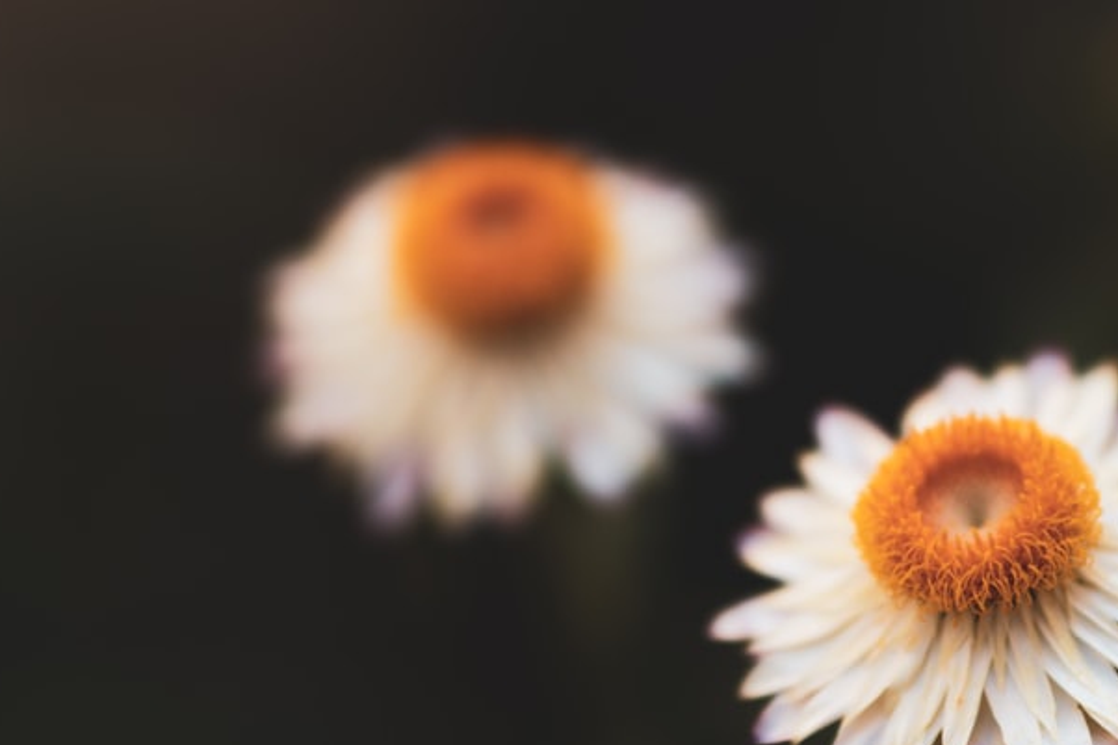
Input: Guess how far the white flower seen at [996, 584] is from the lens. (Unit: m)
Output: 0.172 m
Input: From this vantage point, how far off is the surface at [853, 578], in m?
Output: 0.178 m
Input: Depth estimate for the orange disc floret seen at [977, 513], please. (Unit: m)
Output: 0.175 m
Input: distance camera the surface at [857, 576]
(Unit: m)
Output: 0.178 m
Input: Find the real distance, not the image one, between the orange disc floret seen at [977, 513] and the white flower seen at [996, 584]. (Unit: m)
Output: 0.006 m
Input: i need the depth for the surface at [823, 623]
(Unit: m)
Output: 0.176 m
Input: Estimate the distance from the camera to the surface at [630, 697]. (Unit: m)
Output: 0.228 m
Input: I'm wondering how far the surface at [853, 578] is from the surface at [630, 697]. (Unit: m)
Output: 0.054 m
